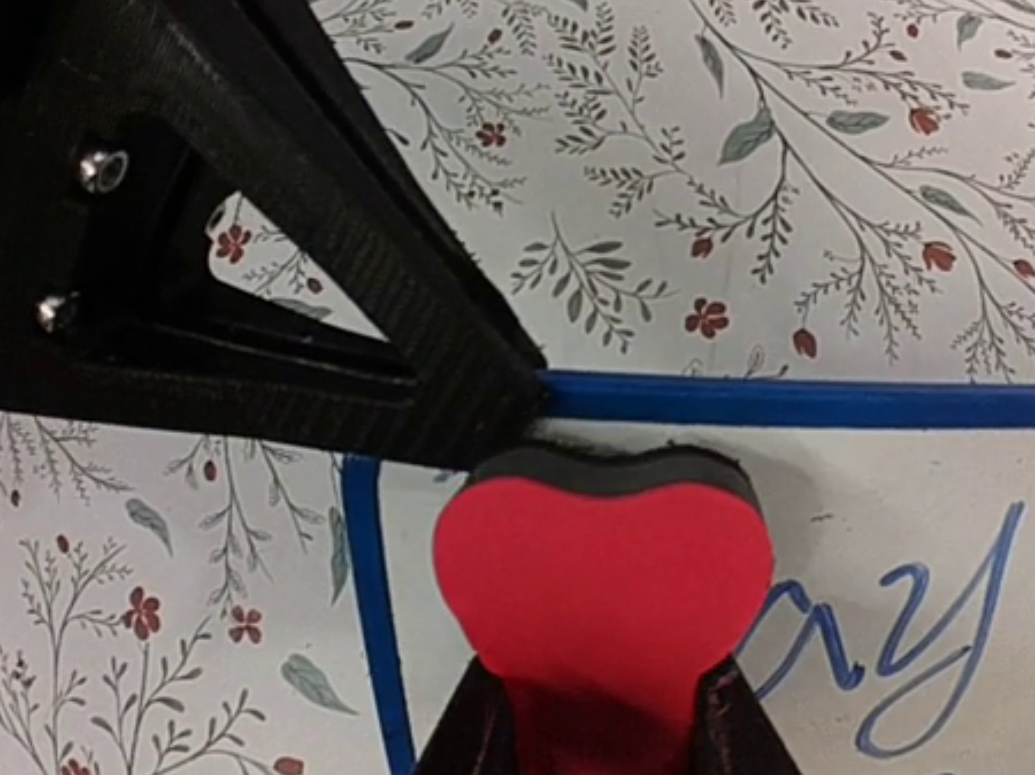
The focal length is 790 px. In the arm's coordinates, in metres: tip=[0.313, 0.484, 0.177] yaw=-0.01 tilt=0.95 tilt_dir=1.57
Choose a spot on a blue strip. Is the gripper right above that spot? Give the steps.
Blue strip: at (362, 472)
Going straight down, the gripper lands at: (603, 680)
Offset right in the picture ~ -0.034 m
Offset up in the picture ~ 0.029 m
Picture right, in the arm's axes = (cos(yaw), sin(yaw)) = (cos(-0.01), sin(-0.01)) = (1.000, -0.010)
Picture up, in the arm's axes = (-sin(yaw), cos(yaw)) = (0.010, 1.000)
Move = offset right * picture right + offset up * picture up = -0.034 * (1.000, -0.010) + 0.029 * (0.010, 1.000) = (-0.034, 0.029) m
Goal = tip + move = (0.313, 0.484) + (-0.034, 0.029) = (0.279, 0.513) m
Distance to move = sqrt((-0.034)**2 + 0.029**2) = 0.045 m
Lined up (within 0.02 m)? 0.045 >= 0.02, so no
